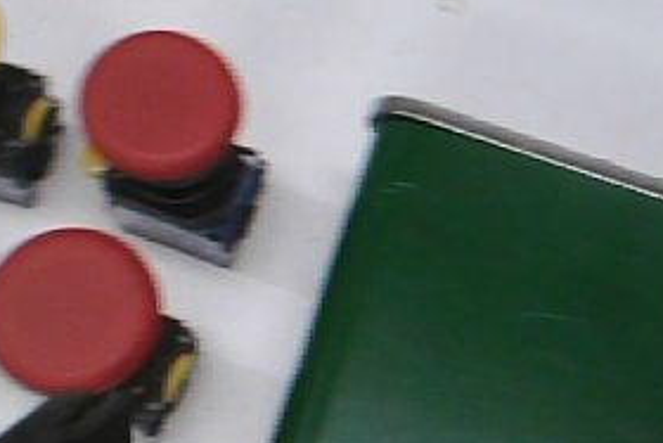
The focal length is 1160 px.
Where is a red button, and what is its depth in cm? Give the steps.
Pixel: (162, 105)
Opposite edges: (81, 105), (240, 105)
Apparent size = 240 − 81 = 159 px
True size ≈ 3.6 cm
Depth = focal length × true size ÷ apparent size = 1160 × 3.6 ÷ 159 = 26.3 cm
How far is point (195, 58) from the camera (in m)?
0.276
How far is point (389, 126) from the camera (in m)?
0.284
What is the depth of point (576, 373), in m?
0.268
